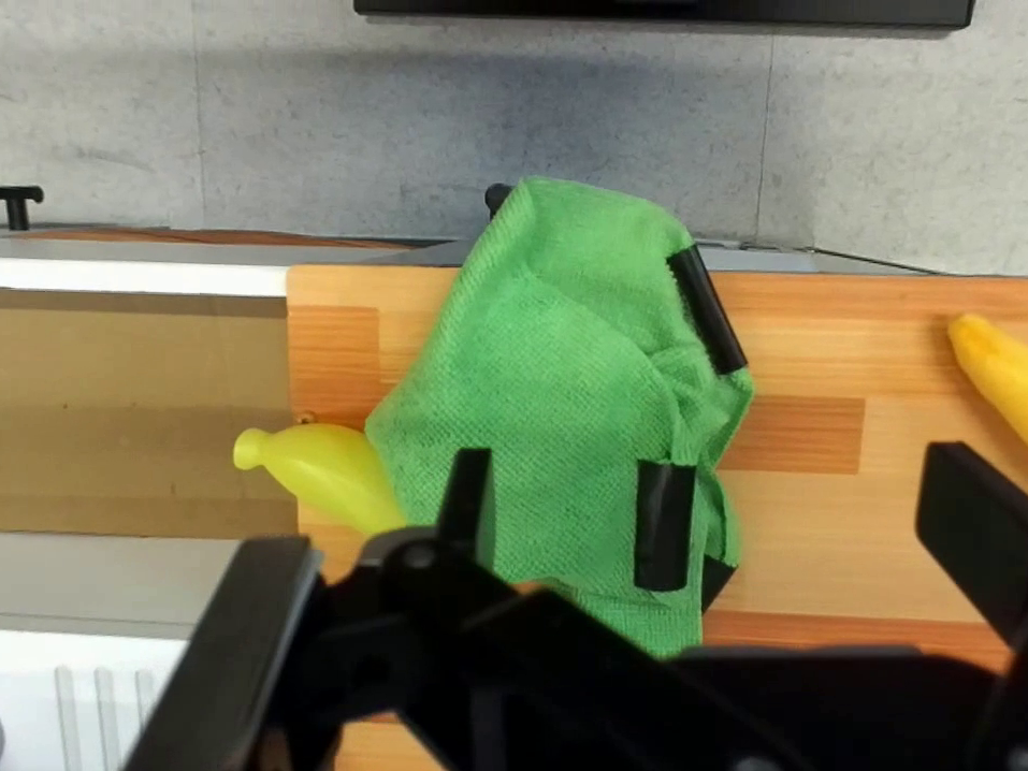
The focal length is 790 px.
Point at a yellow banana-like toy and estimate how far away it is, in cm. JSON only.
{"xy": [331, 474], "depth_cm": 29.9}
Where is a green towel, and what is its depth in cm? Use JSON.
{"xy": [556, 377], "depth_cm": 27.2}
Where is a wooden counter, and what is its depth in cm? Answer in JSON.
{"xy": [814, 515], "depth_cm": 30.4}
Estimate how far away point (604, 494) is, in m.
0.27
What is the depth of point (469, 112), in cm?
83.0
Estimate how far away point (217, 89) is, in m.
0.86
